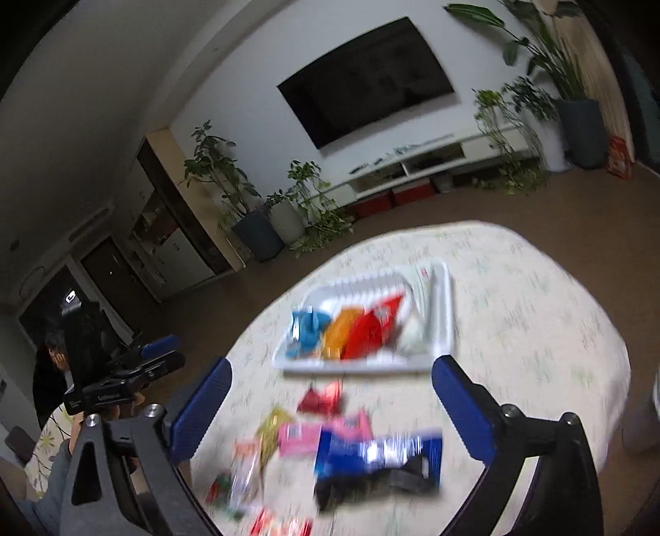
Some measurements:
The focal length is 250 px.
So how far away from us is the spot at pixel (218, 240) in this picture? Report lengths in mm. 2639 millimetres
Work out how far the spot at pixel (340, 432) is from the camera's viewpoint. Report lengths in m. 0.239 metres
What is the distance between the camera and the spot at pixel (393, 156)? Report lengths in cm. 162.4 centimetres
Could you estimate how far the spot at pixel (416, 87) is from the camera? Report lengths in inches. 50.4 inches
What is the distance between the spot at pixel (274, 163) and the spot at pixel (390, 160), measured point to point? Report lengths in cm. 105.1 centimetres
